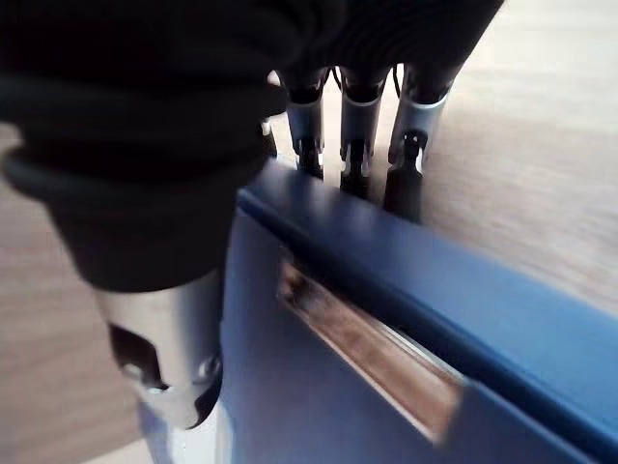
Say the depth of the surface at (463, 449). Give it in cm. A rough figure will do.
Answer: It's roughly 6 cm from the lens.
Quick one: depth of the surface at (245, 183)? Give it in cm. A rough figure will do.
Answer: Roughly 6 cm.
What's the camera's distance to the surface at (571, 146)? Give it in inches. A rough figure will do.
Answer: About 6 in from the camera.
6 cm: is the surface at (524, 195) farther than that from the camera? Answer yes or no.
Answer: Yes.
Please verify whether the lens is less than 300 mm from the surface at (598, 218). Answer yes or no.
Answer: Yes.
